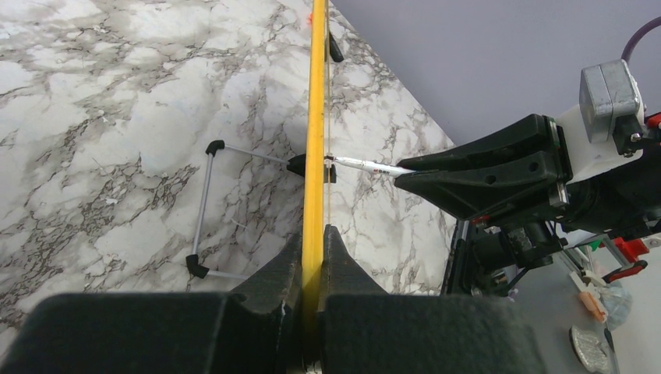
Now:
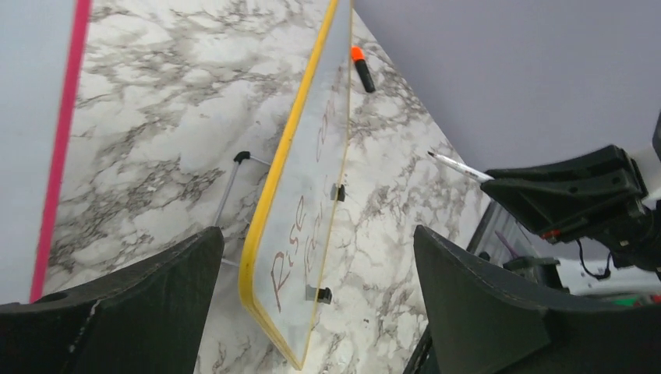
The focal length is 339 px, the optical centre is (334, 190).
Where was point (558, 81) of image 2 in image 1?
[527, 31]
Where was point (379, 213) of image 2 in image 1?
[371, 190]
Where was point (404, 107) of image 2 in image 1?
[374, 75]
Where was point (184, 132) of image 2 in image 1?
[139, 125]
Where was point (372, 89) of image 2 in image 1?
[340, 59]
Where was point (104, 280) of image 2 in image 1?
on the gripper
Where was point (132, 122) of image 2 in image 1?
[69, 120]
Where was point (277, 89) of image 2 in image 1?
[239, 65]
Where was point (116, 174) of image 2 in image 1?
[60, 188]
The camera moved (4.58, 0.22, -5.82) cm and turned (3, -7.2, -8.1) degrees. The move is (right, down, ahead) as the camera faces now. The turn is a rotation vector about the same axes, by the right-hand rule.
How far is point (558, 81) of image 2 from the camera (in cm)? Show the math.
Match in image 1: (527, 31)
Lens distortion: small
Corrected for the turn = (527, 31) rotated by (-3, 7.2, 8.1) degrees = (604, 73)
Disparity in x = 604 − 558 = 46 px
Pixels from centre = 604 − 334 = 270 px
Depth = (focal length × move right − pixels from centre × move ahead) ÷ disparity = (339 × 4.58 − 270 × (-5.82)) ÷ 46 = (1552.62 − (-1571.4)) ÷ 46 = 3124.02 ÷ 46 = 67.9 cm
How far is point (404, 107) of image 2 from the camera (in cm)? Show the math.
Match in image 1: (374, 75)
Lens distortion: small
Corrected for the turn = (374, 75) rotated by (-3, 7.2, 8.1) degrees = (432, 102)
Disparity in x = 432 − 404 = 28 px
Pixels from centre = 432 − 334 = 98 px
Depth = (focal length × move right − pixels from centre × move ahead) ÷ disparity = (339 × 4.58 − 98 × (-5.82)) ÷ 28 = (1552.62 − (-570.36)) ÷ 28 = 2122.98 ÷ 28 = 75.8 cm
